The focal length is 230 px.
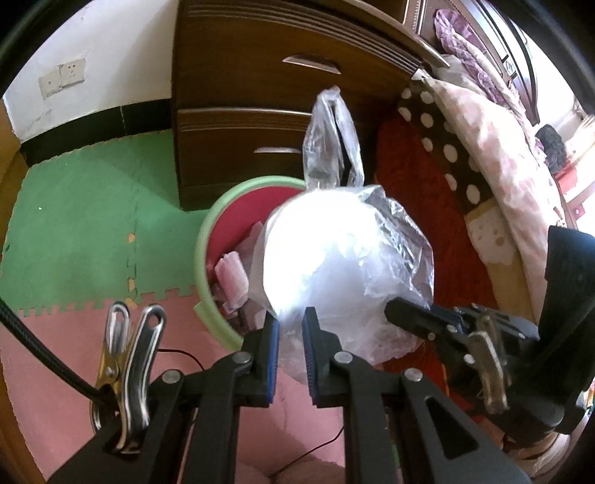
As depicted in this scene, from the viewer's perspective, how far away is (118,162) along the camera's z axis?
1.674 feet

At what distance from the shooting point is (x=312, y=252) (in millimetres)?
117

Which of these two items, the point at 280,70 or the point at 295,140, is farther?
the point at 295,140

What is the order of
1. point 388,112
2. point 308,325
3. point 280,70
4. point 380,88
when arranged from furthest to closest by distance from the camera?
point 388,112 → point 380,88 → point 280,70 → point 308,325

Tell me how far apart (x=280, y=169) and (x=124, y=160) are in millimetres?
494

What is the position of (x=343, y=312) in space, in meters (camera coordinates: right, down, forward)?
(0.033, 0.036, 0.133)

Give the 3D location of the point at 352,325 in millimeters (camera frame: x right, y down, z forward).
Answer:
(41, 46, 137)

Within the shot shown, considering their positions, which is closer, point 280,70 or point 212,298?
point 212,298

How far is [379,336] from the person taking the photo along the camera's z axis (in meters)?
0.142

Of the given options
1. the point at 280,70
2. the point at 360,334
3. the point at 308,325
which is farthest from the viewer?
the point at 280,70

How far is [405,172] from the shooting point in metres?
0.384

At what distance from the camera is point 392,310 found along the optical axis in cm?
13.4

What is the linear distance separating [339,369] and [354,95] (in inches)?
16.71

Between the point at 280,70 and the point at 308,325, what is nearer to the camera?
the point at 308,325

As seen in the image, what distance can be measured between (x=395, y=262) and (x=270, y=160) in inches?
15.26

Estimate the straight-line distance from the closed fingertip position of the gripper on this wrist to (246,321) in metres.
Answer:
0.187

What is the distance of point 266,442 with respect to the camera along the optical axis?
36.9cm

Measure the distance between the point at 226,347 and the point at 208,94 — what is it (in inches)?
13.46

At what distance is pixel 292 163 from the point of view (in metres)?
0.475

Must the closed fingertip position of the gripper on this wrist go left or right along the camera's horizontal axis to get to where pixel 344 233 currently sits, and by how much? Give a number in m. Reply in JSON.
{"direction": "right", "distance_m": 0.032}

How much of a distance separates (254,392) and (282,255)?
2.54 inches

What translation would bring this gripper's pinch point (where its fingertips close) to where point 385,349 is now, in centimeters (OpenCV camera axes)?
(7.0, 3.4, 1.4)

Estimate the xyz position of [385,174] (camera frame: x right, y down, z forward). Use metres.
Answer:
(0.203, -0.165, 0.427)

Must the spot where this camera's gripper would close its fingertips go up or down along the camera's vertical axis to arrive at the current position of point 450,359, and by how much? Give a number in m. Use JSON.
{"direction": "down", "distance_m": 0.019}

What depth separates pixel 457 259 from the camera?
0.320 meters

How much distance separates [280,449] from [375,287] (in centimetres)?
48.3

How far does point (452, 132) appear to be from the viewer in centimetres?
27.0
